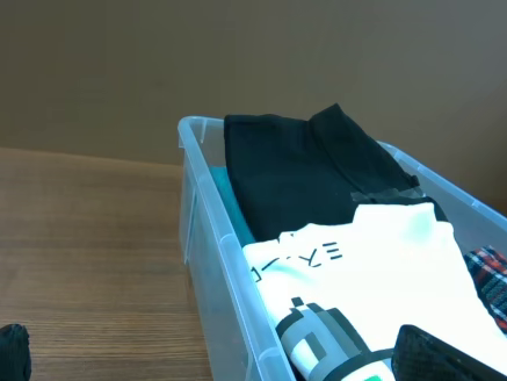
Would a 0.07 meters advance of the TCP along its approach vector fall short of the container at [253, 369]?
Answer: No
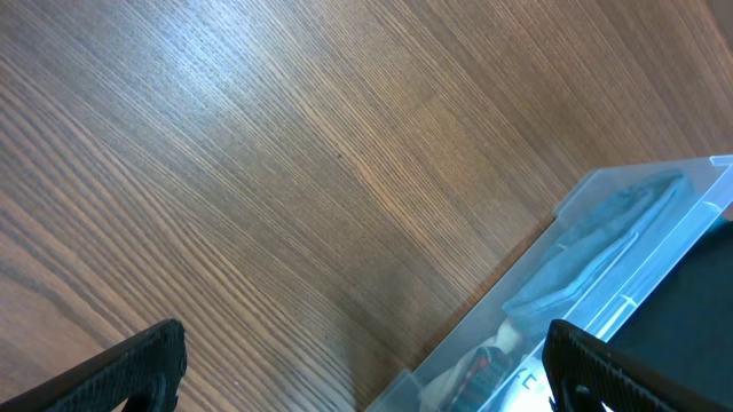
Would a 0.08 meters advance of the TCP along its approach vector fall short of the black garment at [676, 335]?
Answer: Yes
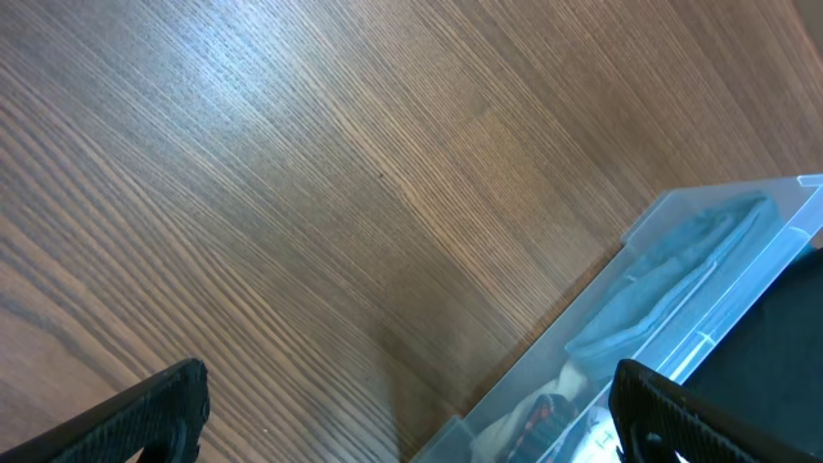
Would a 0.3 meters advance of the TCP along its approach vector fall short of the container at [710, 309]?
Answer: No
